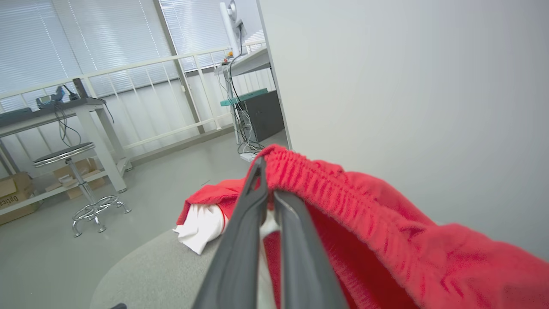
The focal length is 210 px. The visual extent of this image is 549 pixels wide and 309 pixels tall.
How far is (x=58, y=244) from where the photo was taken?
136.5 centimetres

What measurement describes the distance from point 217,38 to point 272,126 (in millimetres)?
1485

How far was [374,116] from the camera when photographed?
617 millimetres

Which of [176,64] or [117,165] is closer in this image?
[117,165]

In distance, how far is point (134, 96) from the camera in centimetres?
236.7

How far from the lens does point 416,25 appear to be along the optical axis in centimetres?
44.9

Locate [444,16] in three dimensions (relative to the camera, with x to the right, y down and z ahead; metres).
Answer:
(0.342, -0.271, 0.403)

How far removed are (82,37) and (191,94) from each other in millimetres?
1172

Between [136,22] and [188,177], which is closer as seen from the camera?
[188,177]

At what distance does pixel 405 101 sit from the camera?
52.9 centimetres

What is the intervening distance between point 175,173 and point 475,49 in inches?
85.40

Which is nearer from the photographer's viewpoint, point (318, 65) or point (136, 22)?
point (318, 65)

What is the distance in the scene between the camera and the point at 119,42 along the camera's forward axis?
85.90 inches

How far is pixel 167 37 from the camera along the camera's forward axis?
7.760 feet

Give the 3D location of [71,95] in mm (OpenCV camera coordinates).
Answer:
(-1866, -520, 1863)

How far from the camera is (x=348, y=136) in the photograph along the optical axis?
73.3 centimetres

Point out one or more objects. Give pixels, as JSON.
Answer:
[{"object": "stool", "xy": [73, 159]}]

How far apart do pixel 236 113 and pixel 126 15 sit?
1.639 metres
